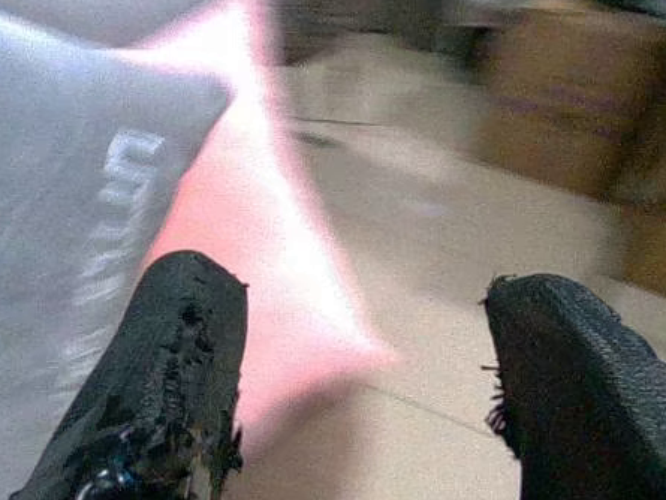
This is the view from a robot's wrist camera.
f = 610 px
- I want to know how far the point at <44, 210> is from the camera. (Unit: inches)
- 12.3 inches from the camera.
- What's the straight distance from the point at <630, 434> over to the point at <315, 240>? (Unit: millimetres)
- Roughly 566 millimetres in a straight line.
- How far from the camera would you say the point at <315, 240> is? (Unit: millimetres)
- It's 626 millimetres away.
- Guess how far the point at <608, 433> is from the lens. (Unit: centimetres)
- That's 6.7 centimetres.
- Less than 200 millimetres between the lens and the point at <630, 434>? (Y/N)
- Y.
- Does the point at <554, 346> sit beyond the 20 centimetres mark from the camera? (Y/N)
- N.
